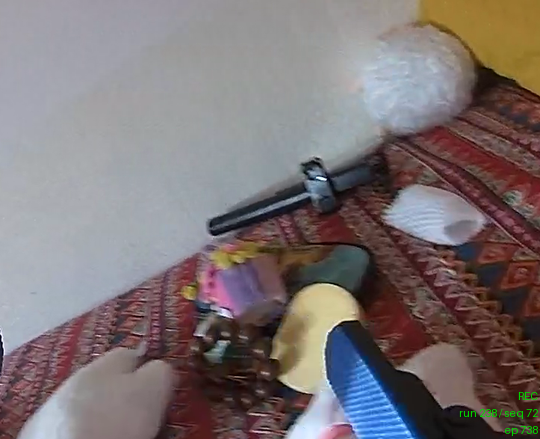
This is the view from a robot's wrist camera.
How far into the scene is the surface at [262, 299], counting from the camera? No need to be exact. approximately 16in
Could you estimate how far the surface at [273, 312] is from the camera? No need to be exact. approximately 16in
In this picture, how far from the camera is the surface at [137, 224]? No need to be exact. approximately 28in
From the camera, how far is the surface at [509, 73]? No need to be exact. approximately 22in
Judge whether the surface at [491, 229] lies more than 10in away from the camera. yes
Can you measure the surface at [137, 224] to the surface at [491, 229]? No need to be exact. approximately 20in
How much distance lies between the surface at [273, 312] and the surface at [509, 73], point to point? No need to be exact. approximately 18in
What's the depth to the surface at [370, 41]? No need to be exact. approximately 25in
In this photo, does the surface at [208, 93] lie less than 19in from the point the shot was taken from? no
